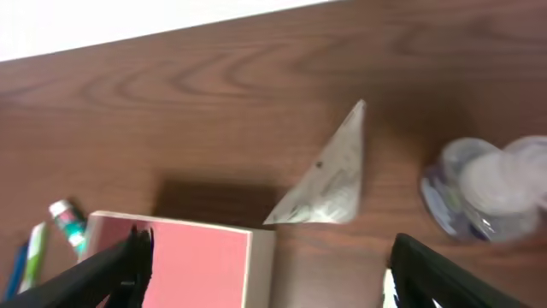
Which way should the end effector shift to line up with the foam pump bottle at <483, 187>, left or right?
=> right
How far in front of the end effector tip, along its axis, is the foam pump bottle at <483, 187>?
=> 8.3 cm
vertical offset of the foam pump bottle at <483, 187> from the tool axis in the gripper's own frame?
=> 2.4 cm down
